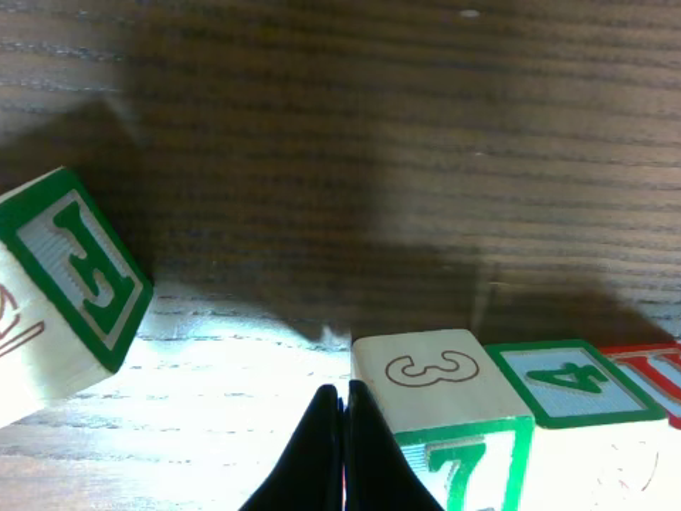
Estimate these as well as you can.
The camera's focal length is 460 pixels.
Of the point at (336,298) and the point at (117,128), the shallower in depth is the point at (117,128).
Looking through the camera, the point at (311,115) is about 8.8cm away.
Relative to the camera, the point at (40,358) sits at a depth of 6.6cm.
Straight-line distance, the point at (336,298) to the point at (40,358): 5.8cm.
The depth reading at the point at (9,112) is 8.0cm.
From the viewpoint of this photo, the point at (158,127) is 8.5cm away.
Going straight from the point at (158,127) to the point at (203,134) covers 0.8cm.
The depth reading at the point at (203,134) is 8.7cm.
